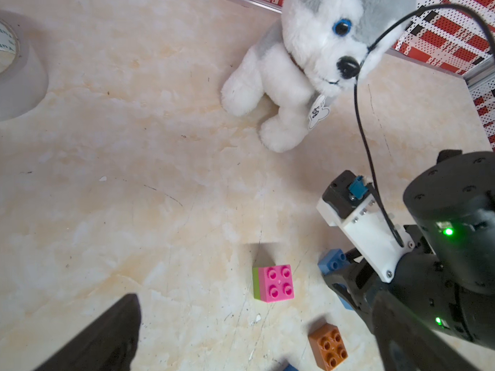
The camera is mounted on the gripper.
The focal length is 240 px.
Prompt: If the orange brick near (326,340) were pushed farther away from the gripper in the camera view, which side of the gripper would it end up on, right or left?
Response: right

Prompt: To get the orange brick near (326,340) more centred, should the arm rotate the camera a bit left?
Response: no

